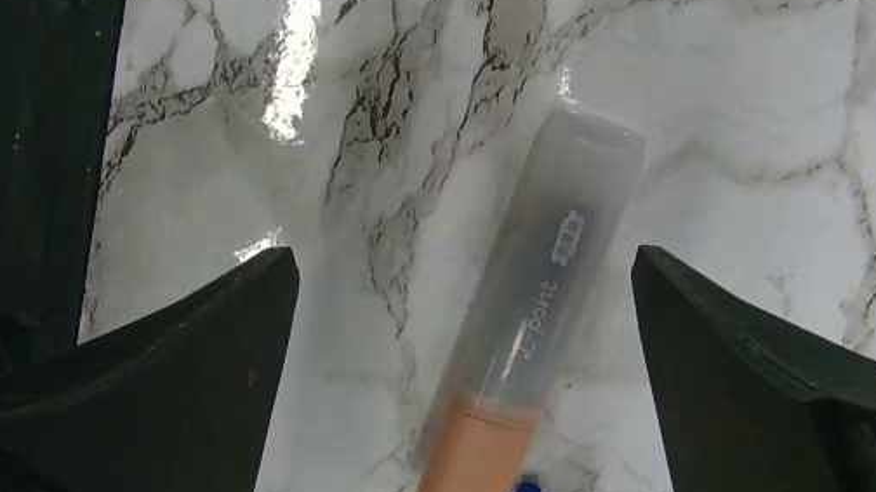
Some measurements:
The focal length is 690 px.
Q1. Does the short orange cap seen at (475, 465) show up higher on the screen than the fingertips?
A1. no

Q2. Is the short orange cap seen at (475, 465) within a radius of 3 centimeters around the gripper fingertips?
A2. no

